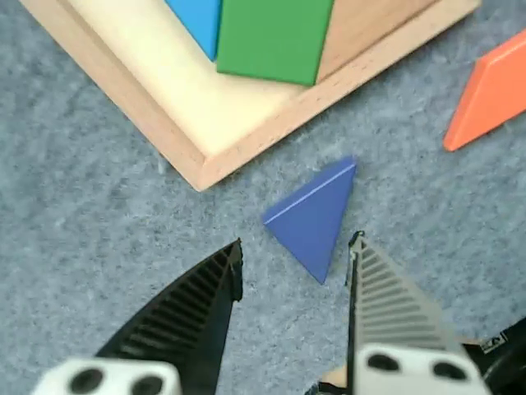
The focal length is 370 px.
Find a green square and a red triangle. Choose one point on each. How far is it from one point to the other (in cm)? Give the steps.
Green square: pixel (271, 39), depth ≈ 12.4 cm
Red triangle: pixel (494, 98), depth ≈ 13.4 cm
Gap across the image ≈ 8.2 cm
Depth gap = 13.4 - 12.4 = 1.0 cm
Total distance = √(gap across the image² + depth gap²) = √(8.2² + 1.0²) = 8.3 cm
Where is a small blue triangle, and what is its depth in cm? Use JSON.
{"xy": [304, 221], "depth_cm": 15.8}
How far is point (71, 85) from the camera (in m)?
0.14
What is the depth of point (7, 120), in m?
0.14
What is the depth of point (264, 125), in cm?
13.8
